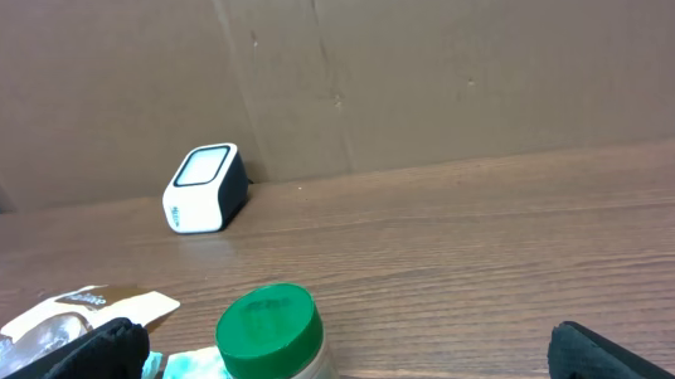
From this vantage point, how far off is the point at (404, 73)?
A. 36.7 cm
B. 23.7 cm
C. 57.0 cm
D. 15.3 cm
C. 57.0 cm
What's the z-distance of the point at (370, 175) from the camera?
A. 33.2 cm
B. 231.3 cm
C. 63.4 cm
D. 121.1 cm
C. 63.4 cm
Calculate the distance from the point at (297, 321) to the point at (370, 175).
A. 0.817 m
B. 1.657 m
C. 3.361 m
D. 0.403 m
D. 0.403 m
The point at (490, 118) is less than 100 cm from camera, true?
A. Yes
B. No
A. Yes
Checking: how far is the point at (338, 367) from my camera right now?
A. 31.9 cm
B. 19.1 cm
A. 31.9 cm
